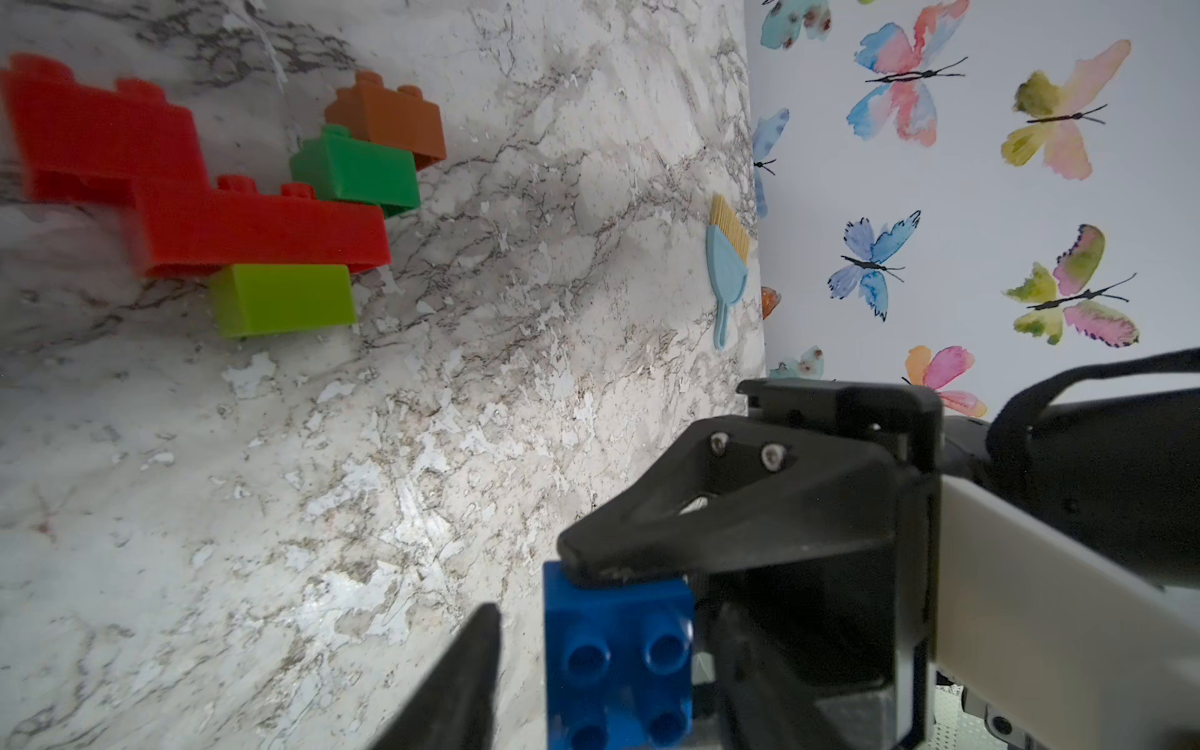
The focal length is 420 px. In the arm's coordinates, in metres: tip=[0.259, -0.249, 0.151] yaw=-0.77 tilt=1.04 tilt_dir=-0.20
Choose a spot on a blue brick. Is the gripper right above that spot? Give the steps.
Blue brick: pixel (619, 634)
Where the gripper would land: (334, 519)
Gap right in the image ≈ -0.013 m (as if seen from straight overhead; perspective puts the point's pixel right of the landing spot)
Gap up in the image ≈ 0.006 m (as if seen from straight overhead; perspective puts the point's pixel below the landing spot)
Image right, in the arm's axes = (cos(yaw), sin(yaw)) = (cos(-0.77), sin(-0.77)) = (0.718, -0.696)
Image up, in the arm's axes = (-sin(yaw), cos(yaw)) = (0.696, 0.718)
Move = gap right · image right + gap up · image up = -0.013 · (0.718, -0.696) + 0.006 · (0.696, 0.718) = (-0.005, 0.013) m
Goal = tip + move = (0.259, -0.249) + (-0.005, 0.013) = (0.254, -0.236) m
Distance to move = √((-0.005)² + 0.013²) = 0.014 m
Lined up (within 0.02 m)? 0.014 < 0.02, so yes
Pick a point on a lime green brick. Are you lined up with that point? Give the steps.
Lime green brick: pixel (264, 298)
Where the gripper would land: (334, 519)
Gap right in the image ≈ -0.034 m
Gap up in the image ≈ 0.075 m
Image right, in the arm's axes = (cos(yaw), sin(yaw)) = (cos(-0.77), sin(-0.77)) = (0.718, -0.696)
Image up, in the arm's axes = (-sin(yaw), cos(yaw)) = (0.696, 0.718)
Move = gap right · image right + gap up · image up = -0.034 · (0.718, -0.696) + 0.075 · (0.696, 0.718) = (0.028, 0.078) m
Goal = tip + move = (0.259, -0.249) + (0.028, 0.078) = (0.287, -0.171) m
Distance to move = √(0.028² + 0.078²) = 0.083 m
Lined up (within 0.02 m)? 0.083 ≥ 0.02, so no
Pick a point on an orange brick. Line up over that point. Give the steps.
Orange brick: pixel (389, 118)
Where the gripper would land: (334, 519)
Gap right in the image ≈ 0.003 m
Gap up in the image ≈ 0.144 m
Image right, in the arm's axes = (cos(yaw), sin(yaw)) = (cos(-0.77), sin(-0.77)) = (0.718, -0.696)
Image up, in the arm's axes = (-sin(yaw), cos(yaw)) = (0.696, 0.718)
Move = gap right · image right + gap up · image up = 0.003 · (0.718, -0.696) + 0.144 · (0.696, 0.718) = (0.102, 0.101) m
Goal = tip + move = (0.259, -0.249) + (0.102, 0.101) = (0.361, -0.148) m
Distance to move = √(0.102² + 0.101²) = 0.144 m
Already lined up (within 0.02 m)? 0.144 ≥ 0.02, so no
